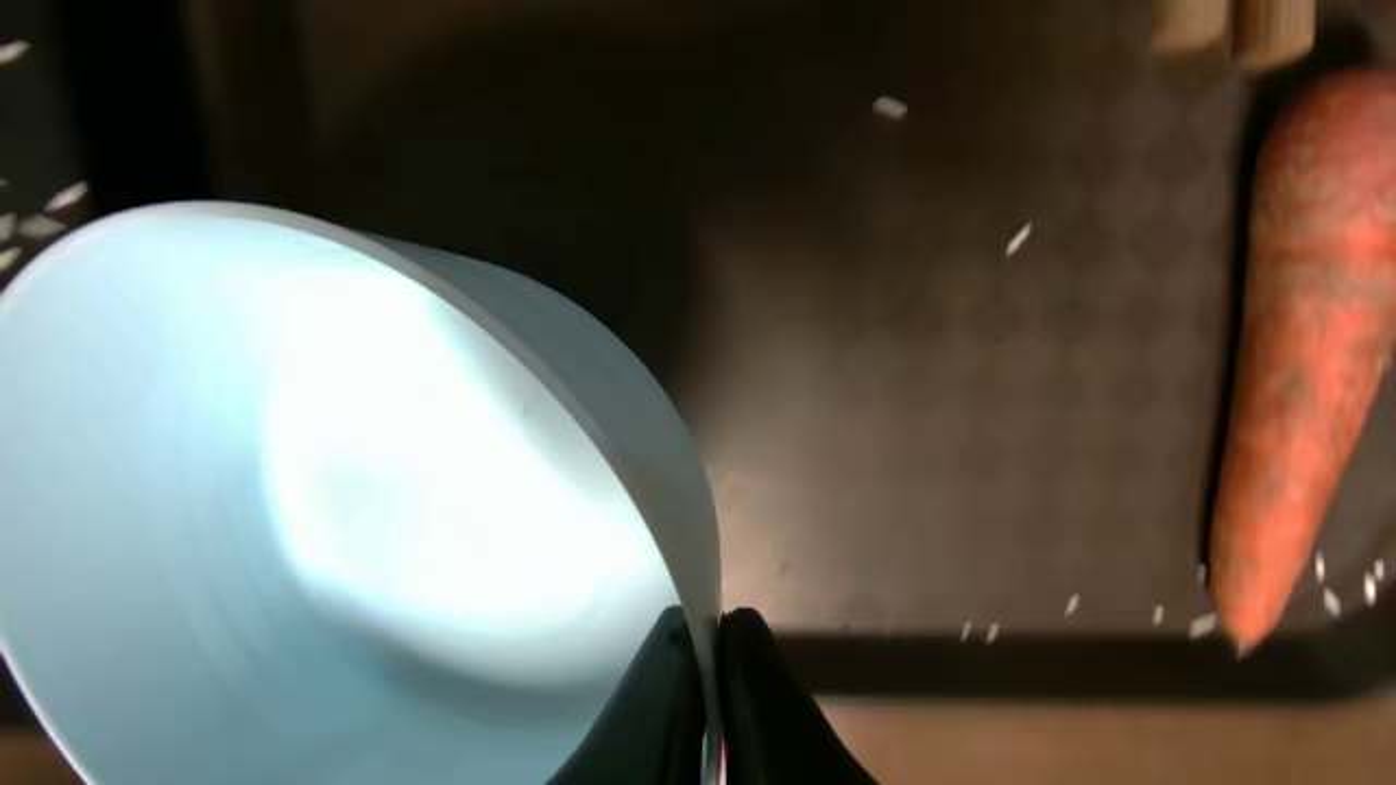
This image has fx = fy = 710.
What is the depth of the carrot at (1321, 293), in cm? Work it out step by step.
Actual size: about 12.2 cm
Endpoints: (1279, 618), (1350, 73)
Size in pixels = sqrt((1350 - 1279)^2 + (618 - 73)^2) = 550 px
Distance from the camera = focal length * actual size / size in pixels = 710 * 12.2 / 550 = 15.7 cm
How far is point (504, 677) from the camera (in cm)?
13.3
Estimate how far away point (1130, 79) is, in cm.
14.9
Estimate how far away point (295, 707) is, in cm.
12.6
